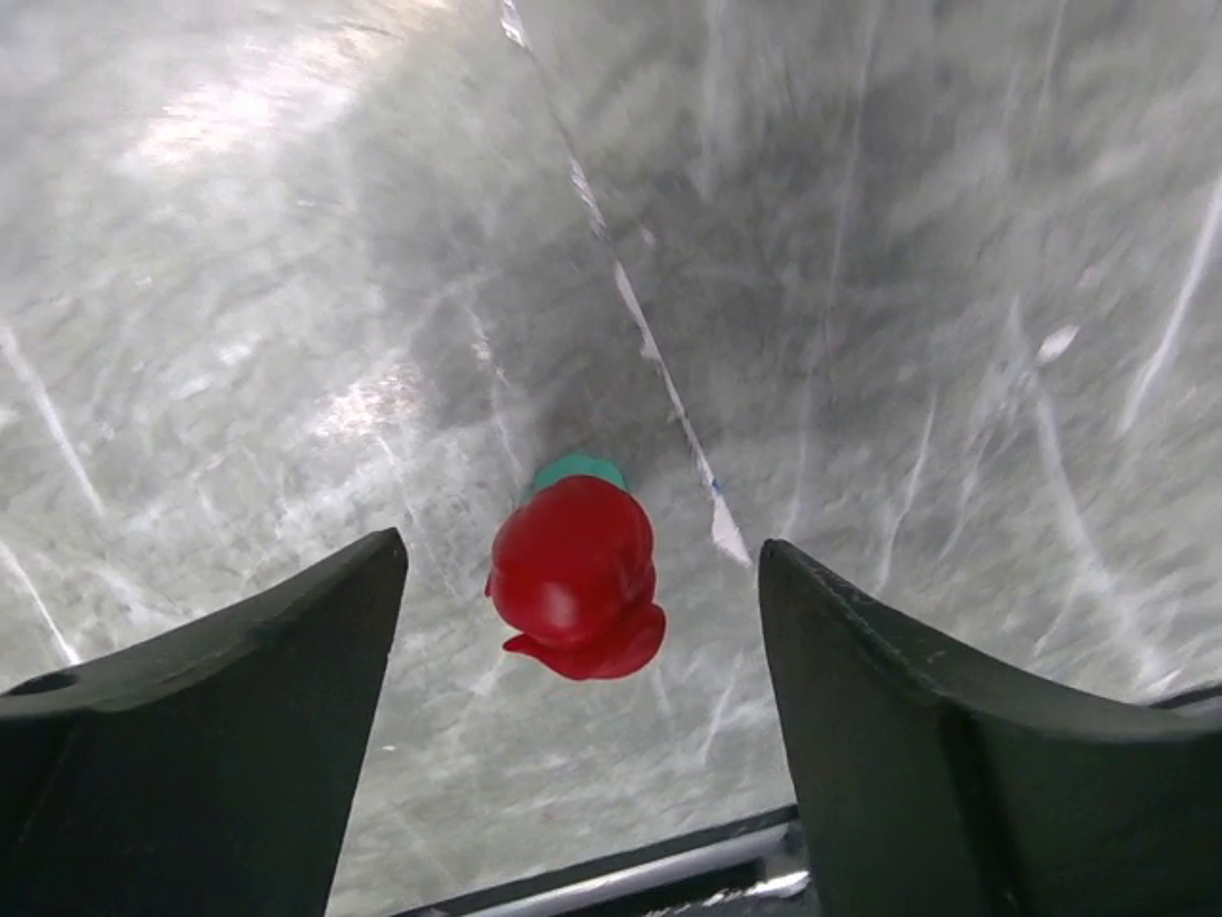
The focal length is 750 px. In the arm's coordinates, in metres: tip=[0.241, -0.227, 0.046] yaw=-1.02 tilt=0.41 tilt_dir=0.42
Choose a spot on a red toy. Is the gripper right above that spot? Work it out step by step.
Red toy: pixel (569, 581)
Going straight down, the gripper lands at: (578, 552)
Error right in the picture ≈ -0.001 m
Error up in the picture ≈ 0.000 m
Picture right, in the arm's axes = (cos(yaw), sin(yaw)) = (cos(-1.02), sin(-1.02)) = (0.523, -0.852)
Picture up, in the arm's axes = (-sin(yaw), cos(yaw)) = (0.852, 0.523)
Move = error right × picture right + error up × picture up = -0.001 × (0.523, -0.852) + 0.000 × (0.852, 0.523) = (-0.001, 0.001) m
Target = tip + move = (0.241, -0.227) + (-0.001, 0.001) = (0.240, -0.226) m
Distance to move = √((-0.001)² + 0.001²) = 0.001 m
Lined up (within 0.02 m)? 0.001 < 0.02, so yes
